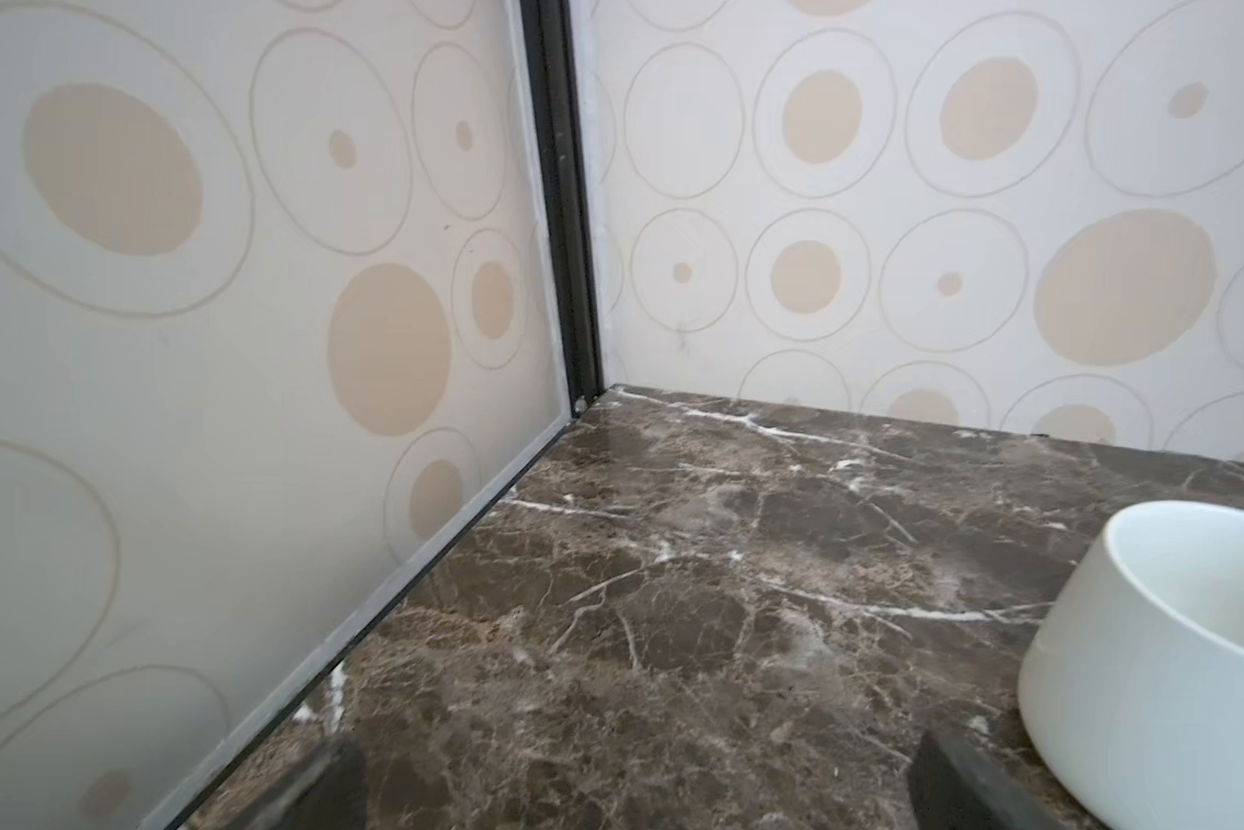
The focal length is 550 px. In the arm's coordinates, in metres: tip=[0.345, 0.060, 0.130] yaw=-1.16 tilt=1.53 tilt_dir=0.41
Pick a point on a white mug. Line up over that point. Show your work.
White mug: at (1227, 688)
Where the gripper would land: below the image
Offset right in the image ~ 0.172 m
Offset up in the image ~ 0.051 m
Image right, in the arm's axes = (cos(yaw), sin(yaw)) = (cos(-1.16), sin(-1.16)) = (0.399, -0.917)
Image up, in the arm's axes = (-sin(yaw), cos(yaw)) = (0.917, 0.399)
Move = offset right * image right + offset up * image up = 0.172 * (0.399, -0.917) + 0.051 * (0.917, 0.399) = (0.115, -0.137) m
Target = tip + move = (0.345, 0.060) + (0.115, -0.137) = (0.460, -0.077) m
Distance to move = sqrt(0.115**2 + (-0.137)**2) = 0.179 m
Already lined up (within 0.02 m)? 0.179 >= 0.02, so no
